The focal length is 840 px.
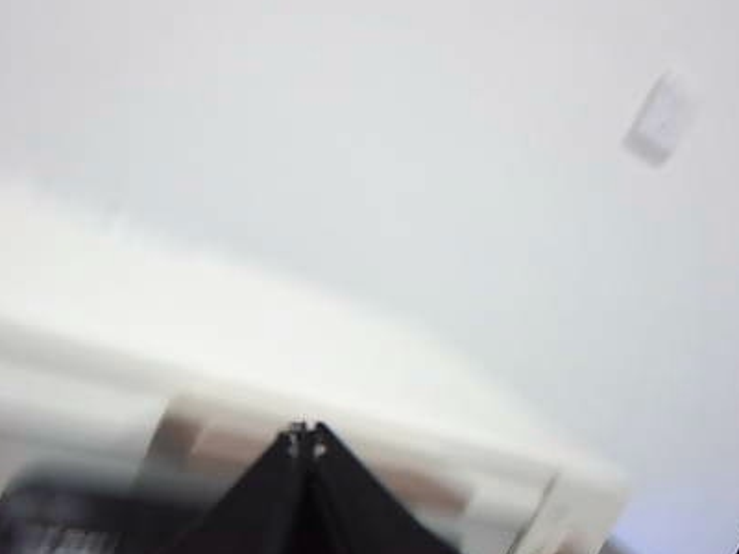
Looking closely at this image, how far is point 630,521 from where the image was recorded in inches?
57.58

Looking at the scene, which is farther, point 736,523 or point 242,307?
point 736,523

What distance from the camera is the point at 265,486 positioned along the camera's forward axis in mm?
105

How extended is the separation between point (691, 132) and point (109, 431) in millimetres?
1058

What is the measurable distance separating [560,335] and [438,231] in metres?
0.298

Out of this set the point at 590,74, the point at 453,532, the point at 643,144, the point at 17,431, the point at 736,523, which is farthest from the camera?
the point at 736,523

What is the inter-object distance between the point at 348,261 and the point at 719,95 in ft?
1.935

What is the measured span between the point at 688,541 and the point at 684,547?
0.041 ft

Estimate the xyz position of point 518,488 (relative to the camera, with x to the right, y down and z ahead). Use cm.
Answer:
(7.0, 10.0, 40.2)

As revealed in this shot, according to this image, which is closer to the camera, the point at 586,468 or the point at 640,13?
the point at 586,468

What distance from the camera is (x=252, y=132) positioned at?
2.654 ft

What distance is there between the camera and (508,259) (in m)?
1.071

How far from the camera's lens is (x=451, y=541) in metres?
0.387

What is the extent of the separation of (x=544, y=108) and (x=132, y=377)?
0.818 meters

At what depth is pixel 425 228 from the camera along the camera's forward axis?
0.975m

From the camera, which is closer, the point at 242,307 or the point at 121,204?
the point at 242,307

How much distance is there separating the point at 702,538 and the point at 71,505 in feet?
5.157

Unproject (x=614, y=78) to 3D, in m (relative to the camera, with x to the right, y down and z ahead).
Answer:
(0.296, -0.242, 1.051)

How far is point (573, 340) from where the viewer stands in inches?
47.36

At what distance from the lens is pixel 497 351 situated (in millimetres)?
1125

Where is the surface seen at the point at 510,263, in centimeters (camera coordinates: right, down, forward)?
(17.8, -1.7, 107.6)

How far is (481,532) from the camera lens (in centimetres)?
40.4

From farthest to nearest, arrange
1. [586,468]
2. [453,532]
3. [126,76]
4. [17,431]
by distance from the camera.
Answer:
[126,76]
[586,468]
[453,532]
[17,431]
